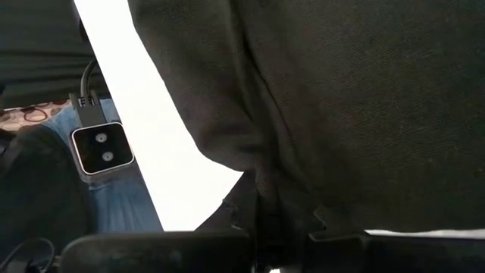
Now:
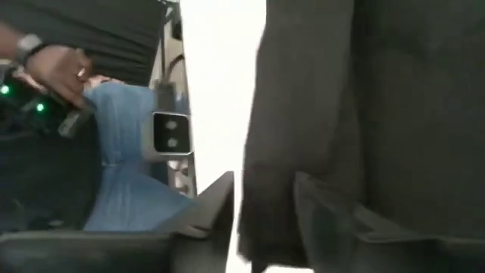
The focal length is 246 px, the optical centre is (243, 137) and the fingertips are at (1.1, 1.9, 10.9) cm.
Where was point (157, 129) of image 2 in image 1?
[89, 146]
